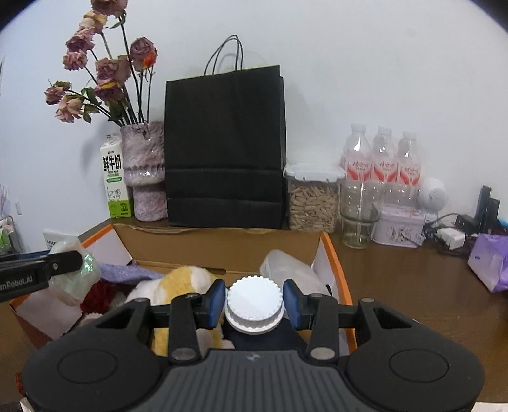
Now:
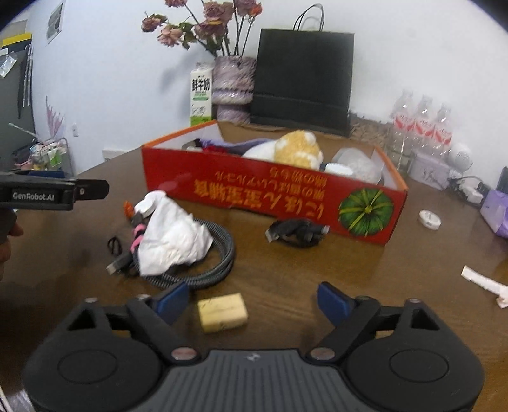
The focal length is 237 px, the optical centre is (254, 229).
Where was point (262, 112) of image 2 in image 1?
[178, 192]
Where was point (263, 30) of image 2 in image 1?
[168, 83]
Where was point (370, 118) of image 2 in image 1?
[314, 176]
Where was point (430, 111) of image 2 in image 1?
[390, 146]
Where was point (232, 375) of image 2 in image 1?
on the gripper
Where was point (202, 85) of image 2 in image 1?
[113, 163]
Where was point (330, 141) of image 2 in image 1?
[255, 237]
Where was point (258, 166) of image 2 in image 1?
hidden
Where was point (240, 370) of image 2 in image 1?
on the gripper
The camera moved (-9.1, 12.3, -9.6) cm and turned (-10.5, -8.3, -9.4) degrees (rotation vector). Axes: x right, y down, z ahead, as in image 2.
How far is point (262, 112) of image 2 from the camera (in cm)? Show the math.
In image 1: (178, 192)
Lens distortion: too large to triangulate
Depth by eye ≈ 57.7 cm
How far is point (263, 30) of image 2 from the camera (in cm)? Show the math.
In image 1: (168, 83)
Lens distortion: too large to triangulate
Depth by eye ≈ 45.8 cm
